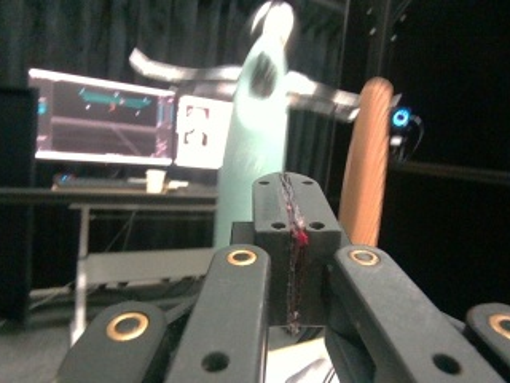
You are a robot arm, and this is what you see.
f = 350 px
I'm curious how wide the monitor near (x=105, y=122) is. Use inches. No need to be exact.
13 in.
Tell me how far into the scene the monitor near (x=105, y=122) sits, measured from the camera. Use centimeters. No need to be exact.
146 cm.
